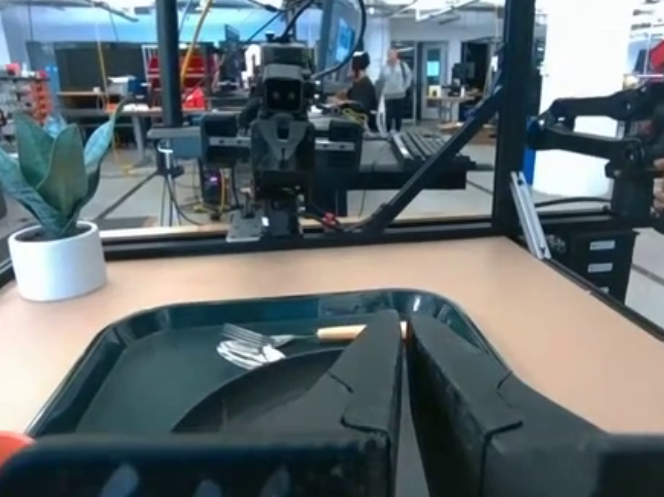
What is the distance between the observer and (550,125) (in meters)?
0.764

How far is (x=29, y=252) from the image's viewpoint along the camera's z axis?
0.590 meters

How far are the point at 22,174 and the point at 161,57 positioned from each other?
665 millimetres

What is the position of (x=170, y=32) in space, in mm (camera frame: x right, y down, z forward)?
(-361, -484, 1120)

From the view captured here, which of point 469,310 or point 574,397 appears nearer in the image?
point 574,397

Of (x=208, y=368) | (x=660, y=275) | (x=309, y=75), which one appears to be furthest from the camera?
(x=660, y=275)

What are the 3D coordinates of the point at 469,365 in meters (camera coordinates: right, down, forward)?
(0.022, 0.018, 0.076)

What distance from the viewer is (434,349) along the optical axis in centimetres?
8.3

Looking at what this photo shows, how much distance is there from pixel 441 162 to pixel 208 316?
0.424 m

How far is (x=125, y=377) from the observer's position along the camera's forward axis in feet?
1.443

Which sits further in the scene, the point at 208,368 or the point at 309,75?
the point at 309,75

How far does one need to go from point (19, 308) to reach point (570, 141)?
31.55 inches

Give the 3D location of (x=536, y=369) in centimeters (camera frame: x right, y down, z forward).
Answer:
(18.0, 10.7, 42.5)

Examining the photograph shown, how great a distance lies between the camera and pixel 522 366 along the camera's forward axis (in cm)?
43.1

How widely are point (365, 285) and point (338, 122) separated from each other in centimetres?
20.4

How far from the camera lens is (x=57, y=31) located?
14.454 feet

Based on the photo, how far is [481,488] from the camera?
58mm

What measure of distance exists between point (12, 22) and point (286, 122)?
487.2 cm

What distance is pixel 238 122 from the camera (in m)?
0.594

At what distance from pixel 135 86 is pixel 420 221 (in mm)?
4535

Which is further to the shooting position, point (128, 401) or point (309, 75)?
point (309, 75)

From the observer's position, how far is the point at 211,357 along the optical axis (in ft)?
1.526

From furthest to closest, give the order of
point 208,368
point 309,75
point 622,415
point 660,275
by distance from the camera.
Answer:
point 660,275, point 309,75, point 208,368, point 622,415
